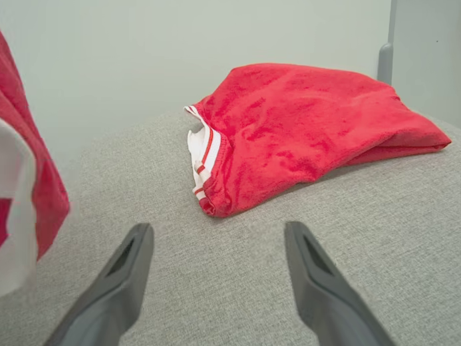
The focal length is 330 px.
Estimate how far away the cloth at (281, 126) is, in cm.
32.8
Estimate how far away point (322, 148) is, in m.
0.279
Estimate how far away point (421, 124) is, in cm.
27.7
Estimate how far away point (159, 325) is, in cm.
20.7
